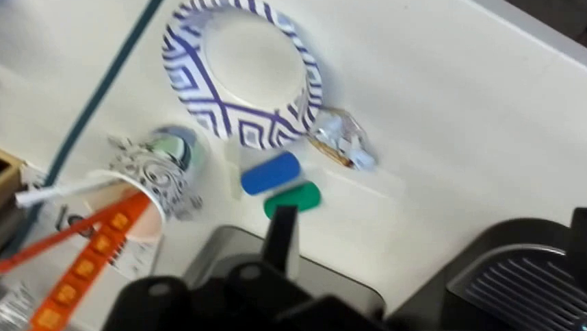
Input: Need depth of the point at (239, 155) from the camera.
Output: 0.500 meters.
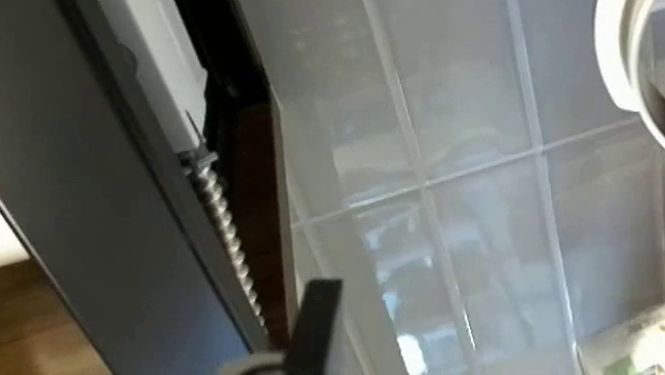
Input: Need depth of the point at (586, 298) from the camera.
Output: 0.738 meters.
